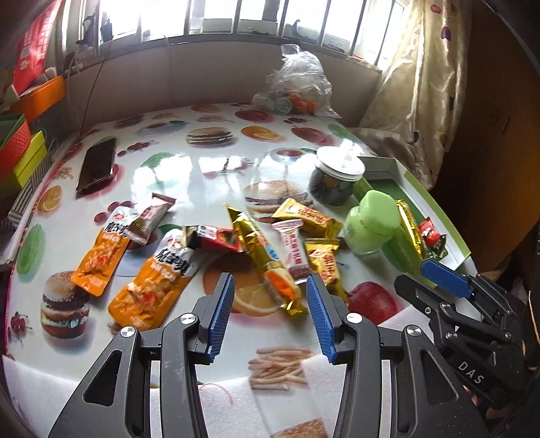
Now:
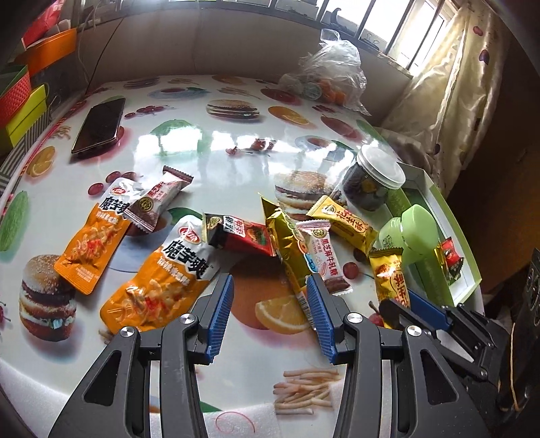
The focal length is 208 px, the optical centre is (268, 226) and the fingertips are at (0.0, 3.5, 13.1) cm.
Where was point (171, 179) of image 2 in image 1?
[158, 203]
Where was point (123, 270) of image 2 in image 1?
[126, 275]
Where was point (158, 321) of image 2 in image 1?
[152, 310]
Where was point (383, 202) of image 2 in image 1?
[350, 196]
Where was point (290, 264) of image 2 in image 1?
[255, 257]
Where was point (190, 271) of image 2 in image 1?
[176, 270]
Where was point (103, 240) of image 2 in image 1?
[109, 254]
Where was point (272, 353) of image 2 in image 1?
[244, 332]
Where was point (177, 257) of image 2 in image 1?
[165, 260]
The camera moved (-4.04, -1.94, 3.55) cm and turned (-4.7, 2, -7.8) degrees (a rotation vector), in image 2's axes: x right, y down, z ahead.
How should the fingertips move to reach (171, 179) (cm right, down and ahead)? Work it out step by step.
In image 1: (158, 203)
Lens distortion: too large to triangulate
Depth by eye ≈ 17.8 cm
Right of the camera ≈ -9.1 cm
Down from the camera ≈ -4.4 cm
From the fingertips = (right, down, depth) - fingertips = (-9.1, -4.4, 17.8) - (0.0, 3.5, 13.1) = (-9.1, -7.9, 4.7) cm
Is that point where the fingertips would close? no
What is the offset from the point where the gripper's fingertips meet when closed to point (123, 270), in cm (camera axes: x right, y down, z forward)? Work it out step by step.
In image 1: (126, 275)
Lens distortion: noticeable, but triangulation still works here
With the camera's turn undone = (126, 275) rotated by (4.7, -2, 7.8) degrees = (113, 238)
Shift in y = 238 - 270 = -32 px
Pixels from centre = 238 - 226 = 12 px
Depth = (focal length × move down - pixels from centre × move ahead) / shift = (208 × (-1.94) - 12 × 3.55) / (-32) = (-403.52 - 42.6) / (-32) = -446.12 / (-32) = 13.9 cm
Right of the camera ≈ -12.0 cm
Down from the camera ≈ 3.6 cm
From the fingertips = (right, down, depth) - fingertips = (-12.0, 3.6, 13.9) - (0.0, 3.5, 13.1) = (-12.0, 0.1, 0.8) cm
Is that point where the fingertips would close? no
